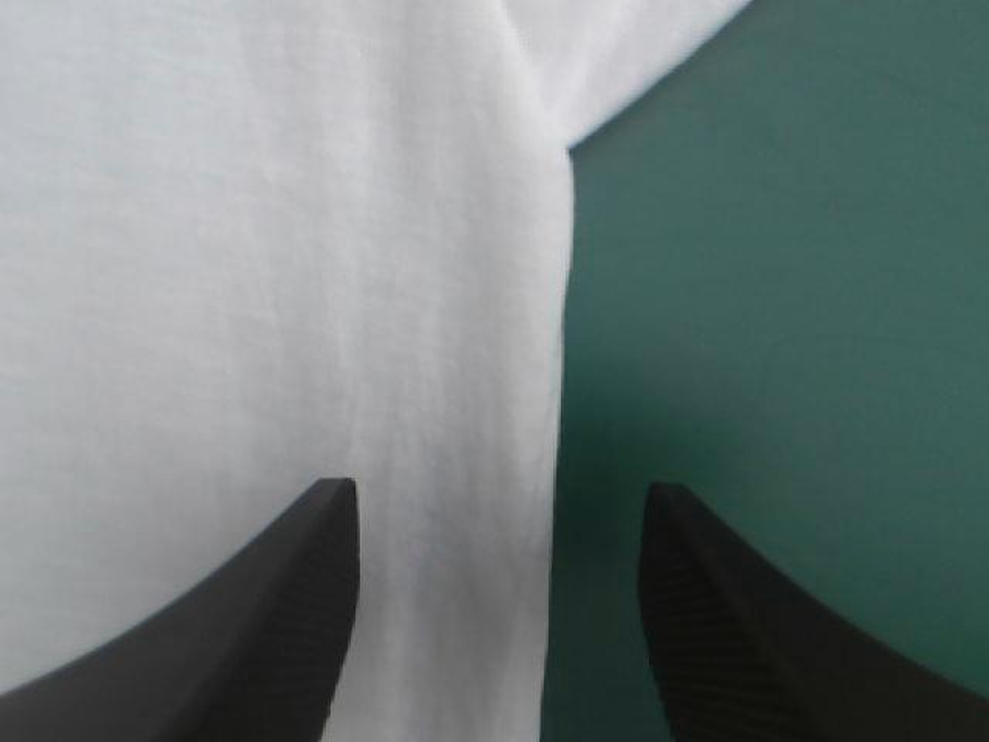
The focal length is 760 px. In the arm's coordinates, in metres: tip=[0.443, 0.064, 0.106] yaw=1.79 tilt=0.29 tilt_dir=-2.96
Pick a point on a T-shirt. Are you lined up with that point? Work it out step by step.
T-shirt: at (265, 265)
Where the gripper would land: (498, 499)
Offset right in the image ≈ -0.044 m
Offset up in the image ≈ 0.043 m
Image right, in the arm's axes = (cos(yaw), sin(yaw)) = (cos(1.79), sin(1.79)) = (-0.217, 0.976)
Image up, in the arm's axes = (-sin(yaw), cos(yaw)) = (-0.976, -0.217)
Move = offset right × image right + offset up × image up = -0.044 × (-0.217, 0.976) + 0.043 × (-0.976, -0.217) = (-0.032, -0.052) m
Goal = tip + move = (0.443, 0.064) + (-0.032, -0.052) = (0.411, 0.012) m
Distance to move = √((-0.032)² + (-0.052)²) = 0.061 m
Lined up (within 0.02 m)? 0.061 ≥ 0.02, so no
